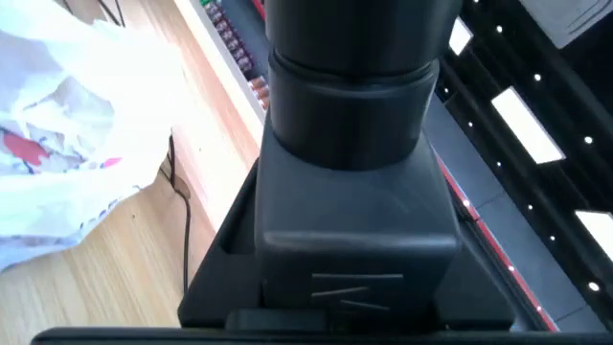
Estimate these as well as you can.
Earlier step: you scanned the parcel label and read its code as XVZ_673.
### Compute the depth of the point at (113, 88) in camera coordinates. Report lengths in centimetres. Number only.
30.2

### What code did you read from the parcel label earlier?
The code I read from the parcel label was XVZ_673.

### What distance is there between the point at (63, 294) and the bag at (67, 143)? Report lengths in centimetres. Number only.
12.1

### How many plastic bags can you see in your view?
One

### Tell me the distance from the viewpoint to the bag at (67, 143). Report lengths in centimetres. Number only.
25.8

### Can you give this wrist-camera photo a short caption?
Black device above a wooden surface

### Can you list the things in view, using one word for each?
Bag, cable, table, lights, ceiling

